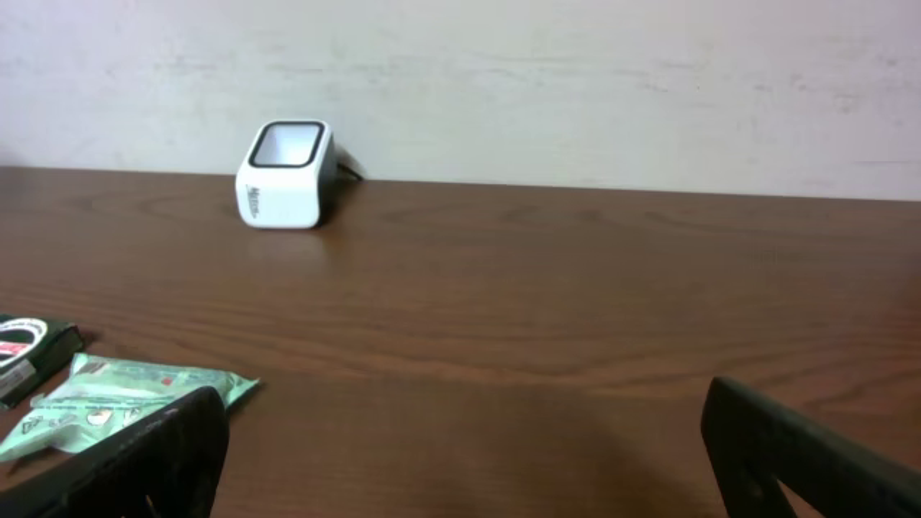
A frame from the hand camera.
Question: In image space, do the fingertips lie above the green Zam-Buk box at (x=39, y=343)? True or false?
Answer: False

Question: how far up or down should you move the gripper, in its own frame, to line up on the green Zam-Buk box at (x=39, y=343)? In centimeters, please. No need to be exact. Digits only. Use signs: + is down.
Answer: 11

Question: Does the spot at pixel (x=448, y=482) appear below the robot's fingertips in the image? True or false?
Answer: True

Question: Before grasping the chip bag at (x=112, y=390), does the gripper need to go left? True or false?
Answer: True

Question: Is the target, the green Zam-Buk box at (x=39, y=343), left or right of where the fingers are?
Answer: left

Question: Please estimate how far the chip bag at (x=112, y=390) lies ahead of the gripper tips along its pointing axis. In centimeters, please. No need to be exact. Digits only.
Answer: 14

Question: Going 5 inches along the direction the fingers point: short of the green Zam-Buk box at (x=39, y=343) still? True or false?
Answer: True

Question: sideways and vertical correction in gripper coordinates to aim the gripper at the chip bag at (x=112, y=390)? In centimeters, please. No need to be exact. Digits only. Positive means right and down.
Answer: (-20, 11)

